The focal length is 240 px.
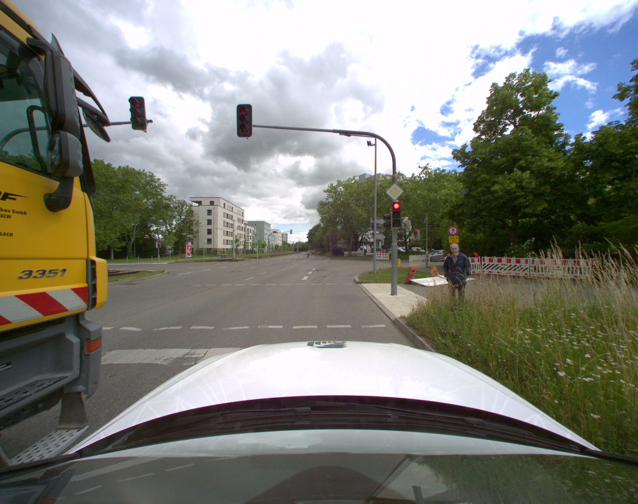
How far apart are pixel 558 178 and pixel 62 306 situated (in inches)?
728

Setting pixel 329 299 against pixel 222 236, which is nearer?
pixel 329 299

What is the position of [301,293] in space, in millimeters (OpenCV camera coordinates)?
(-792, 1548, 8685)

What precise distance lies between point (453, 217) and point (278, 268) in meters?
14.2

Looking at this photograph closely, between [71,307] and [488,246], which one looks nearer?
[71,307]

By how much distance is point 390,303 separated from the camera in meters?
6.62

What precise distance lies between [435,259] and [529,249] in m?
19.4

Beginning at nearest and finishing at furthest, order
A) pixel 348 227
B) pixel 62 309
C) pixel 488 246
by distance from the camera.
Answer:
pixel 62 309
pixel 488 246
pixel 348 227

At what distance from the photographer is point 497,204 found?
13.7 m

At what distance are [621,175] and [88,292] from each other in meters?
18.8

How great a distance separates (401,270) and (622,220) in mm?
9832

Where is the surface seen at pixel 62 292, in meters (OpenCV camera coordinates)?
(-1.65, 0.26, 1.51)

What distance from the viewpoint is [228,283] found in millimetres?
11454

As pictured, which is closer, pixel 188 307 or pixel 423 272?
pixel 188 307

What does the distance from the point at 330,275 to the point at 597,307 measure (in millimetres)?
11600

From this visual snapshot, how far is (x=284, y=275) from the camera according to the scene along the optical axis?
14.4 metres

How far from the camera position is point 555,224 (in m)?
15.5

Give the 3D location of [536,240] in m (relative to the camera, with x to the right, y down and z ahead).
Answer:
(14.23, -0.66, 15.96)

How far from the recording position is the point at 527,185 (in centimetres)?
1206

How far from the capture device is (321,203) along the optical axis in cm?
4397

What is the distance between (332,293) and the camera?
862cm

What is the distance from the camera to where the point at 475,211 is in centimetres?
1813

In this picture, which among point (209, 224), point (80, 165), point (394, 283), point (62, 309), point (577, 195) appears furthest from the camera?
point (209, 224)
